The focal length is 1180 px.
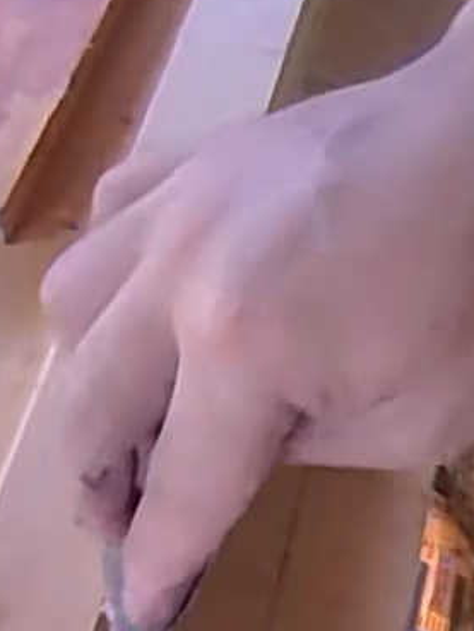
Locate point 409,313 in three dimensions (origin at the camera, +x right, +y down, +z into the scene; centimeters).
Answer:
(3.5, -0.1, 24.3)

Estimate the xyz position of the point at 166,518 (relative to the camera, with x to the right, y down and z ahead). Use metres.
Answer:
(-0.016, 0.046, 0.273)

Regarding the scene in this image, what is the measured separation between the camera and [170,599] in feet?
0.926

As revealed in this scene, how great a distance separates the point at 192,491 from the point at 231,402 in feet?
0.096

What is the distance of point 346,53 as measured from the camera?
639mm

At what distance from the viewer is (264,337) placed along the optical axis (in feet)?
0.801

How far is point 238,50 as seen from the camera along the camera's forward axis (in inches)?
20.15

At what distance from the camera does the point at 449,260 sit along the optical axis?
0.798ft

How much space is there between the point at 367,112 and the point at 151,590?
0.121 metres

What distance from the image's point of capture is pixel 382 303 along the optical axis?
24.3cm

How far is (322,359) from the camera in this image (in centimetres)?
24.5

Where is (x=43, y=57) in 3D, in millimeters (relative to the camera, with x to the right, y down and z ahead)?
(-82, -109, 491)

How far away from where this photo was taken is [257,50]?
0.513 m

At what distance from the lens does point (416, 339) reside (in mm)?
244
